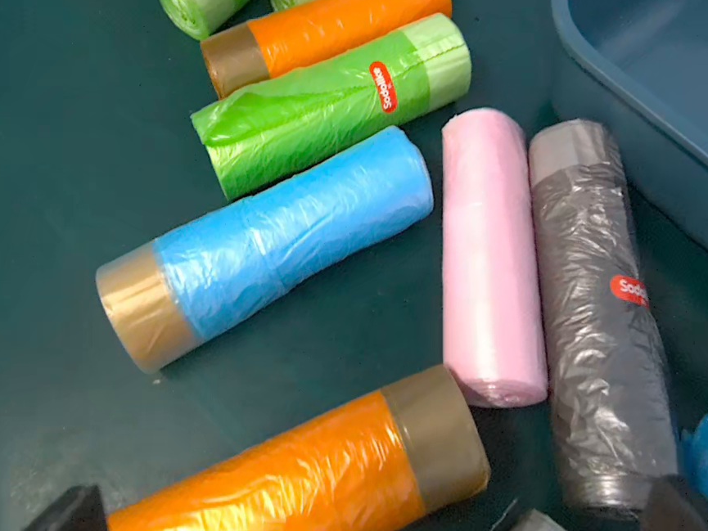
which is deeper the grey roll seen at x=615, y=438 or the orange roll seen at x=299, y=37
the orange roll
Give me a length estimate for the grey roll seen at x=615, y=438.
15.8 cm
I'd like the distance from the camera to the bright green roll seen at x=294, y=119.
27.9 cm
